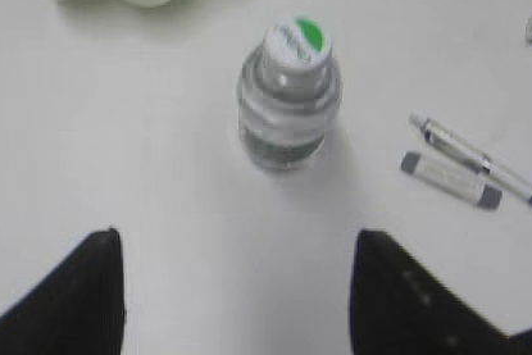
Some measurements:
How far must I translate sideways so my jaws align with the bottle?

Right 29mm.

